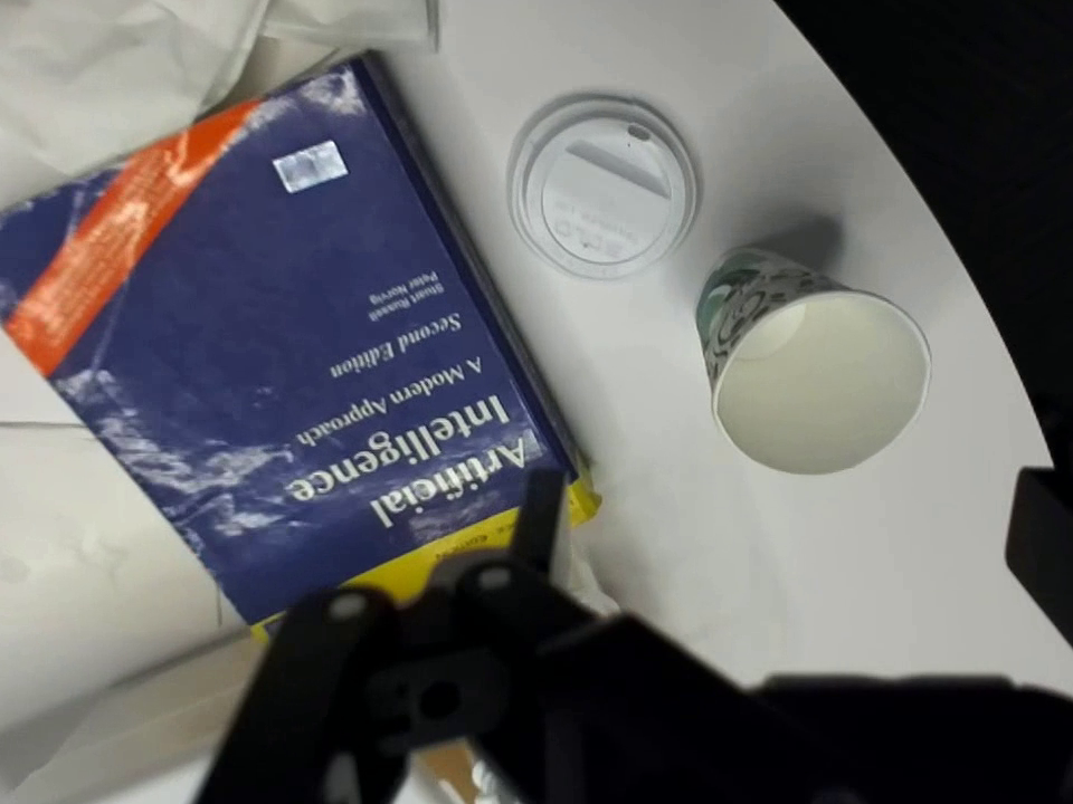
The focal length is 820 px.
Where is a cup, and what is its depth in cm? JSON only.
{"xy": [814, 362], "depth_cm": 35.6}
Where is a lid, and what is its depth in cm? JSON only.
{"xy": [604, 187], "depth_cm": 36.7}
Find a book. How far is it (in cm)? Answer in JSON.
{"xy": [267, 334], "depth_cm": 35.1}
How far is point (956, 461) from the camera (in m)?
0.476
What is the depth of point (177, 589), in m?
0.461
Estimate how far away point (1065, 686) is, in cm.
56.6
